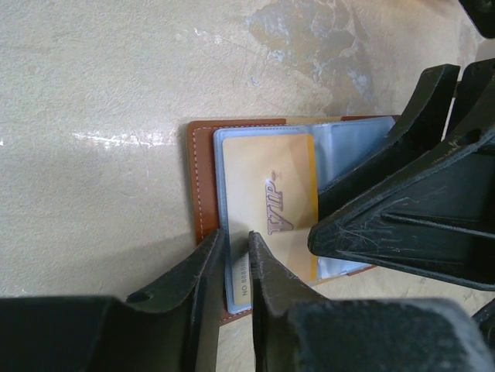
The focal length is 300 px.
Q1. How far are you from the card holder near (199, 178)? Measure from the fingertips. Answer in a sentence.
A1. The distance from the fingertips to the card holder near (199, 178) is 1.3 inches.

